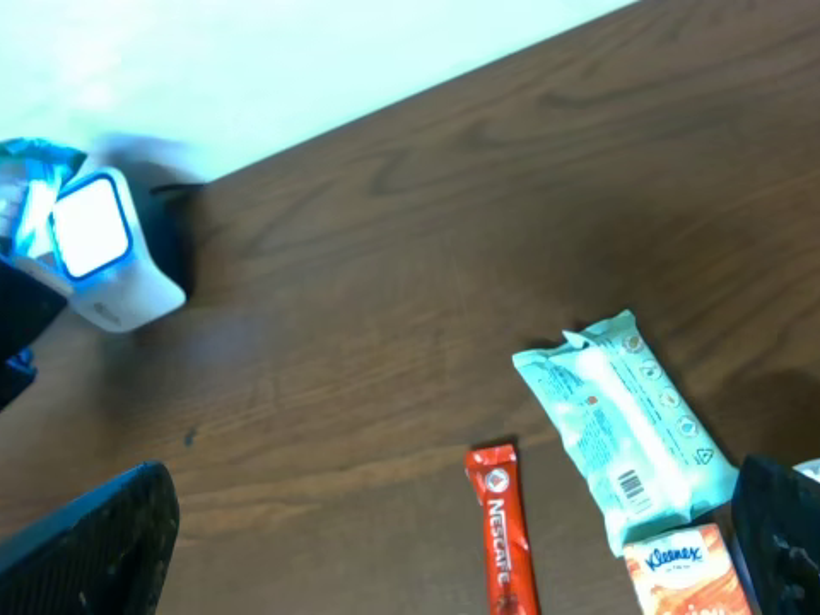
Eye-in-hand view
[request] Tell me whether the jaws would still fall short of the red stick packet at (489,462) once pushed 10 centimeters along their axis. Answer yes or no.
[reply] Yes.
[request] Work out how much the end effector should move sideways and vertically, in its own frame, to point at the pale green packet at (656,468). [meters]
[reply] In gripper coordinates, pointing the fingers straight at the pale green packet at (656,468) calls for a shift of 0.122 meters to the right and 0.148 meters down.
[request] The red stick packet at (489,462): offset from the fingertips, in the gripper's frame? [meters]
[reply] The TCP reaches the red stick packet at (489,462) after a tool-frame translation of 0.028 meters to the right, 0.175 meters down and 0.219 meters forward.
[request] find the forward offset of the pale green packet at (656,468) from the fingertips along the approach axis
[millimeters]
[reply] 181 millimeters in the pointing direction.
